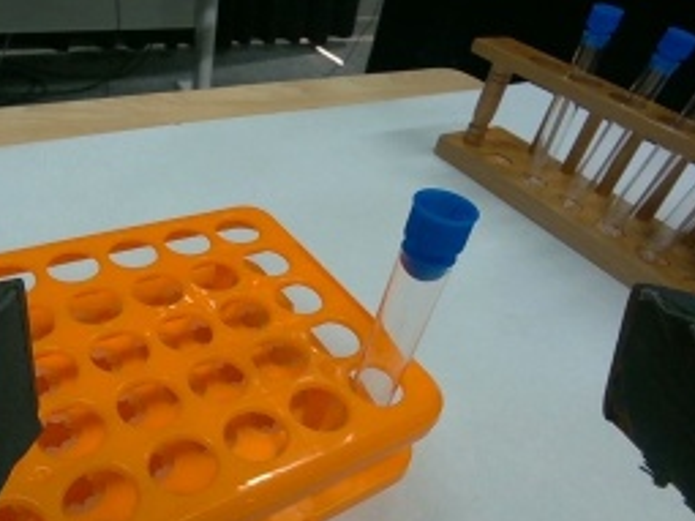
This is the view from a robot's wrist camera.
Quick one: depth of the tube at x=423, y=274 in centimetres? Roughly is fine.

16 centimetres

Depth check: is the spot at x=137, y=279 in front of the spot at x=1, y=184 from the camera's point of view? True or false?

True

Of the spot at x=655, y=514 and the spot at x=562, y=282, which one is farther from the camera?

The spot at x=562, y=282

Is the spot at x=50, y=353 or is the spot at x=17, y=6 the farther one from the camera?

The spot at x=17, y=6

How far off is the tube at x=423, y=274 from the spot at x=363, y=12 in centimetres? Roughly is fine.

280 centimetres

